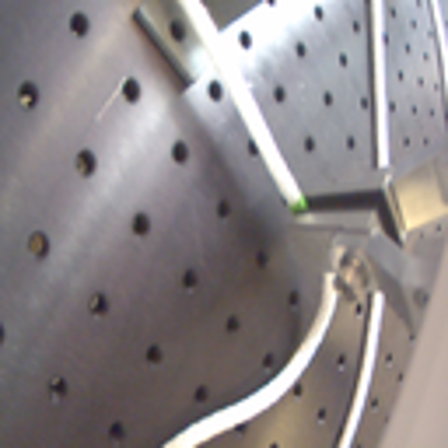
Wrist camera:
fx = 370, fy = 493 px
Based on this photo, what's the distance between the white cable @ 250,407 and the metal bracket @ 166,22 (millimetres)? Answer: Around 111 mm
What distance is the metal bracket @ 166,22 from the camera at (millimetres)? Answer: Around 117 mm
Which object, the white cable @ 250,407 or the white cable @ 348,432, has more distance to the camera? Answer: The white cable @ 348,432
